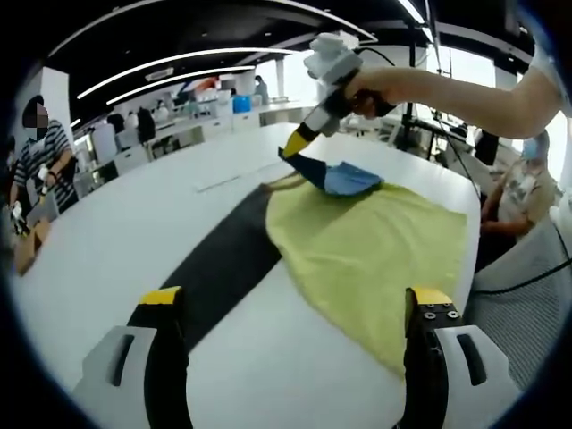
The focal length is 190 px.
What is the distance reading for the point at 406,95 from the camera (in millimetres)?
193

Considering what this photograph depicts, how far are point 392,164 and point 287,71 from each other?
573.6cm

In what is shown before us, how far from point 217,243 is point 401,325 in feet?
0.957

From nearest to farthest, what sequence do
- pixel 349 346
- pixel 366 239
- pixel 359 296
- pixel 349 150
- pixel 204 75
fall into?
1. pixel 349 346
2. pixel 359 296
3. pixel 366 239
4. pixel 349 150
5. pixel 204 75

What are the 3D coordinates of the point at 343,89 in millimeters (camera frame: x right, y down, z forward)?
(66, -161, 208)

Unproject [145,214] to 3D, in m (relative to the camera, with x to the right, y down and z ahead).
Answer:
(-0.378, 0.007, 0.372)

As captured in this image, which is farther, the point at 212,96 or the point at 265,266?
the point at 212,96

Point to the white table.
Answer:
[108, 241]

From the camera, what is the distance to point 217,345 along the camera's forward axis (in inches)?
6.48

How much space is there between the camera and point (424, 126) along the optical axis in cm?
63.3

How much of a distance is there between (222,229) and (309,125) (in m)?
0.224

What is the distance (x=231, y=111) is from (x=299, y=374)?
258.8 cm

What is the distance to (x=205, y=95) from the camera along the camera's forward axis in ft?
15.129

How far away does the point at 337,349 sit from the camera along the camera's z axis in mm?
158

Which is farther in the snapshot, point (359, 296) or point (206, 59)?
point (206, 59)

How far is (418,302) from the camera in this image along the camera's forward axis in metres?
0.081

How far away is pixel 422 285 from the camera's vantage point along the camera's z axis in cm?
20.4

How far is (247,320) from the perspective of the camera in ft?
0.633
